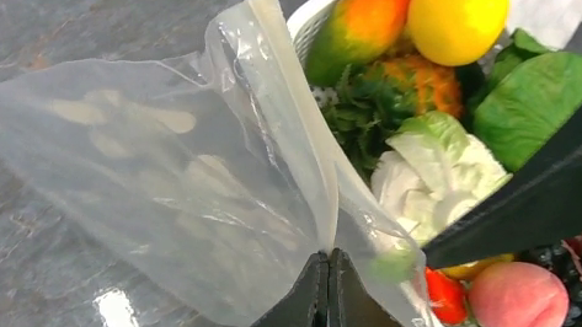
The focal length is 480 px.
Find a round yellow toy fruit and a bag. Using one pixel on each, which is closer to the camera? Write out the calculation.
Round yellow toy fruit: at (459, 3), depth ≈ 35.8 cm
Bag: at (192, 160), depth ≈ 43.1 cm
Depths: 35.8 < 43.1
Closer to the camera: round yellow toy fruit
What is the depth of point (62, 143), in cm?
41.5
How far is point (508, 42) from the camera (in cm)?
46.1
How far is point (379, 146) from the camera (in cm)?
37.2
